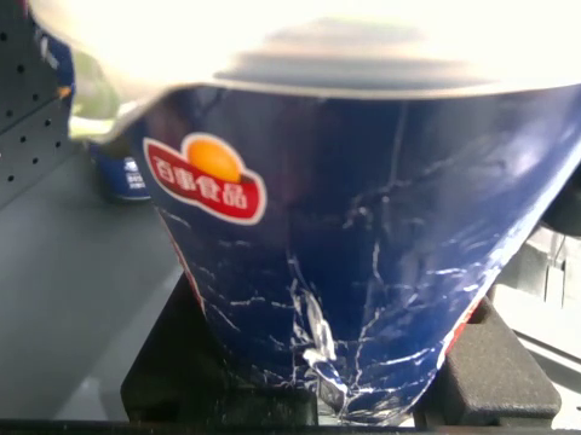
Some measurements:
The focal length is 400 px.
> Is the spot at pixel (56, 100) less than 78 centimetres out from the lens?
yes
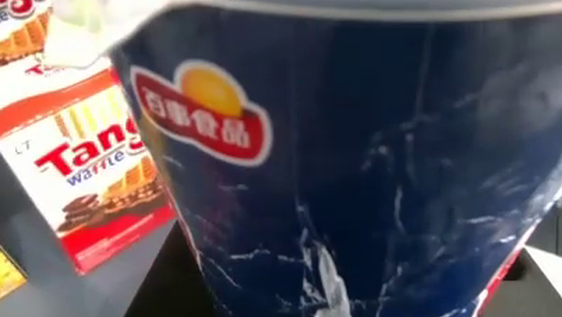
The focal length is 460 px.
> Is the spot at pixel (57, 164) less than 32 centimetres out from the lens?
yes
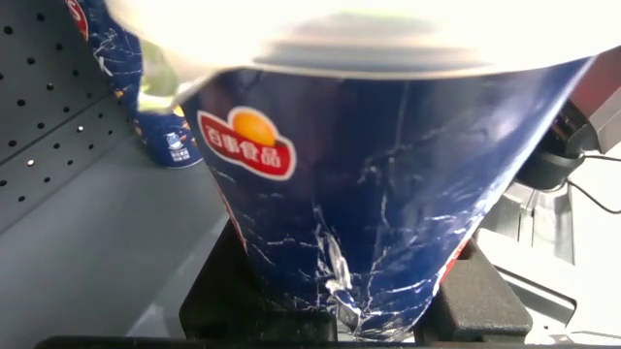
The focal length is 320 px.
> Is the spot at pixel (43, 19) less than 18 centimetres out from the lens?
no
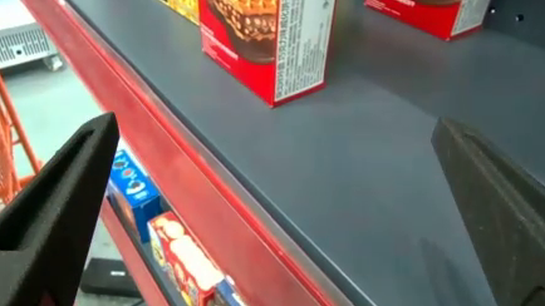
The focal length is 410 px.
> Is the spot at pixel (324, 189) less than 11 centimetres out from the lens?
no
